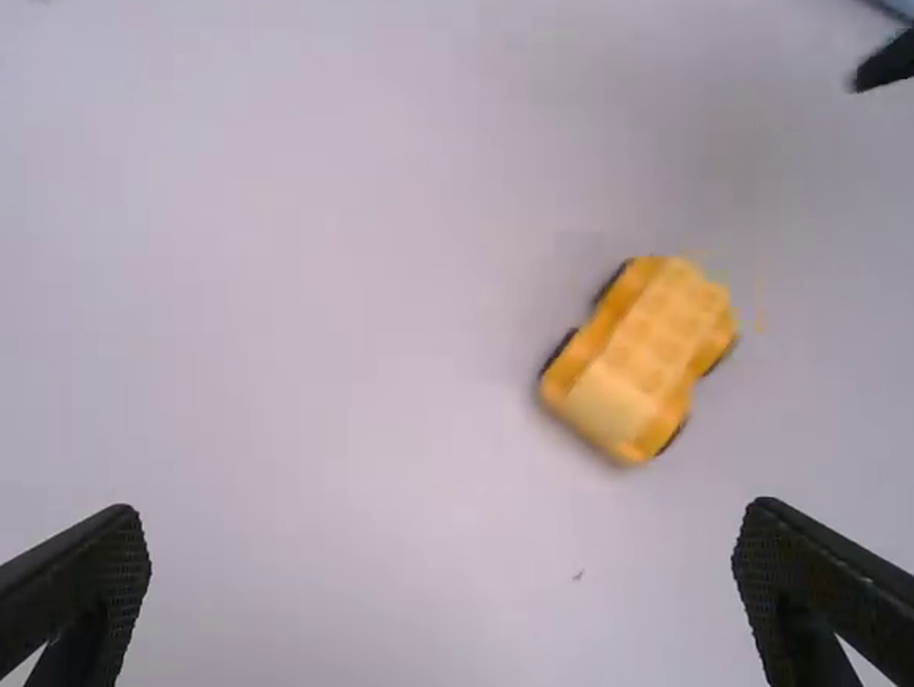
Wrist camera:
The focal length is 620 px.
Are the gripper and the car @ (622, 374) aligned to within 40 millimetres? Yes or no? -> no
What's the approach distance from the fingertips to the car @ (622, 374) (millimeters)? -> Something like 139 millimetres.
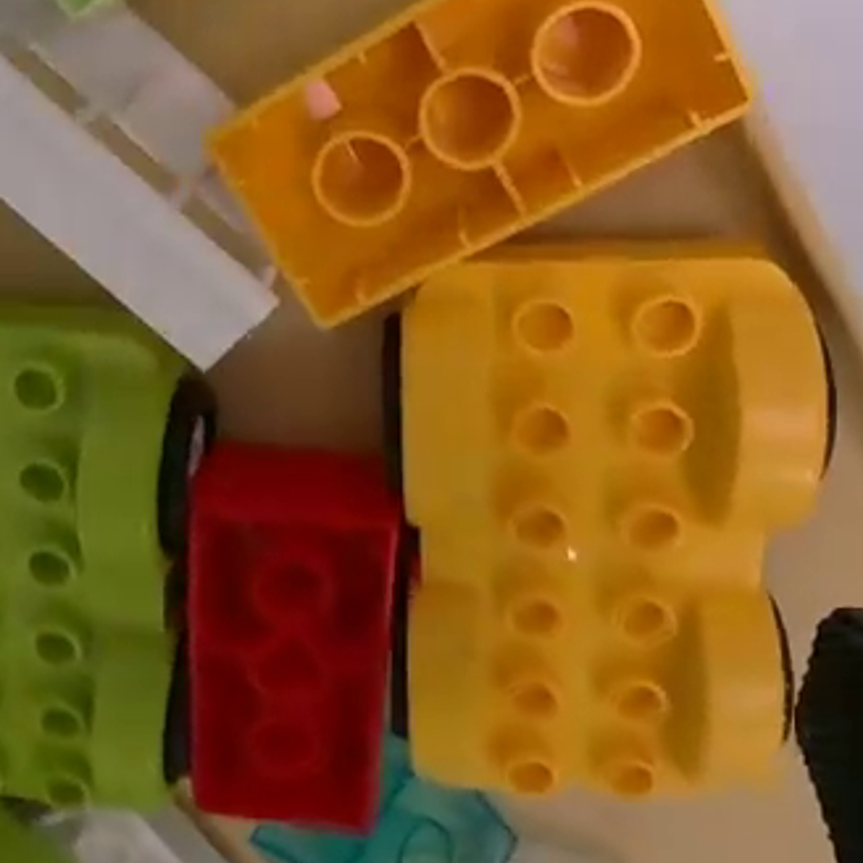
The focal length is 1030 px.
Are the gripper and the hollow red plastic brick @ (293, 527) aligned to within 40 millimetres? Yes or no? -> yes
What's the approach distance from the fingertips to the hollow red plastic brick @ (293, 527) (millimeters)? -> Something like 55 millimetres.
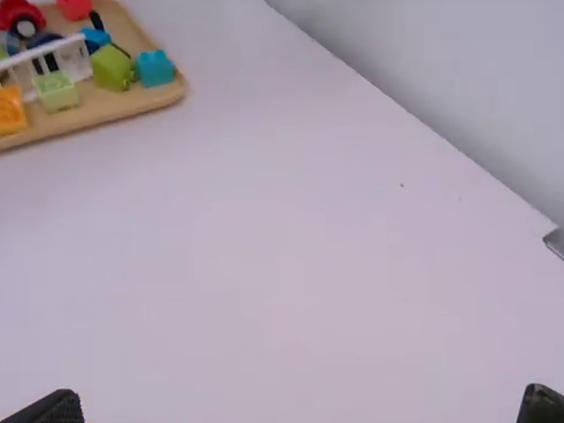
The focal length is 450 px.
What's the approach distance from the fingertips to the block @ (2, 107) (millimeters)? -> Something like 343 millimetres.
